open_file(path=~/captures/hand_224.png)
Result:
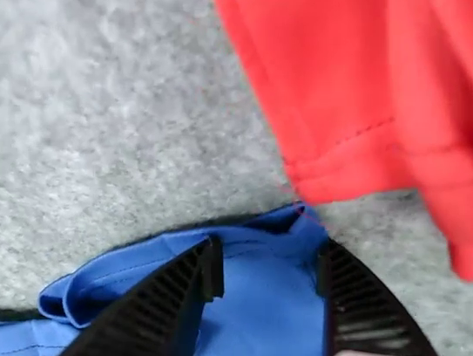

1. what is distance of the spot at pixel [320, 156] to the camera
90 mm
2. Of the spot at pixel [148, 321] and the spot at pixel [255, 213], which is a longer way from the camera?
The spot at pixel [255, 213]
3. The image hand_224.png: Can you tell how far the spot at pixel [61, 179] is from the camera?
124 mm
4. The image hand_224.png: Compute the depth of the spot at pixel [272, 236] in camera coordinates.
117 mm
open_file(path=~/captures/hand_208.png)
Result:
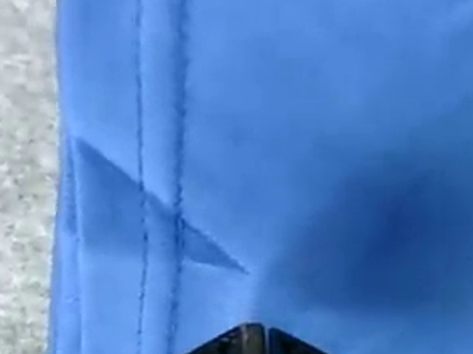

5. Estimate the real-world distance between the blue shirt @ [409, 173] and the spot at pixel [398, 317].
30 mm
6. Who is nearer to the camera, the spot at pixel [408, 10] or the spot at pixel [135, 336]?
The spot at pixel [408, 10]
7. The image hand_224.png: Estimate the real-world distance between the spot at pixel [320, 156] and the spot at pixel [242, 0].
38 mm
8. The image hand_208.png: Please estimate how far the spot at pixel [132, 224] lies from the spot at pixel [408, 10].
62 mm
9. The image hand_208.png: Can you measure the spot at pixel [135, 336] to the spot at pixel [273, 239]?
38 mm
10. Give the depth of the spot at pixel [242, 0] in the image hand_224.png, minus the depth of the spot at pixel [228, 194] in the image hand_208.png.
-58 mm
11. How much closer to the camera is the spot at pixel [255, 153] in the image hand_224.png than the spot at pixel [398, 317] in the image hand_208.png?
31 mm
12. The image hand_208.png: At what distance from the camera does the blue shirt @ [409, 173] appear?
122 mm
